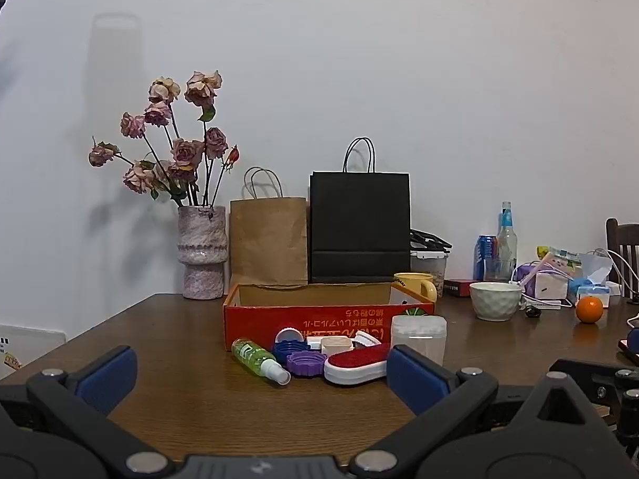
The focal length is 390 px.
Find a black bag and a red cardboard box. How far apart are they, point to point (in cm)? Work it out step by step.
Black bag: pixel (360, 227), depth ~ 95.3 cm
Red cardboard box: pixel (328, 319), depth ~ 56.8 cm
Difference in the image plane ~ 21.5 cm
Depth difference = 95.3 - 56.8 = 38.5 cm
Total distance = sqrt(difference in the image plane**2 + depth difference**2) = sqrt(21.5**2 + 38.5**2) = 44.1 cm
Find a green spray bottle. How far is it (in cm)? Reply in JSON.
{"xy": [260, 360], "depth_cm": 47.3}
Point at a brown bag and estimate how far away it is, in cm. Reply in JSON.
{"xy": [268, 241], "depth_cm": 101.9}
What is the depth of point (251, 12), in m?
1.04
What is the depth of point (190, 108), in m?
1.07
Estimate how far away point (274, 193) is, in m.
1.07
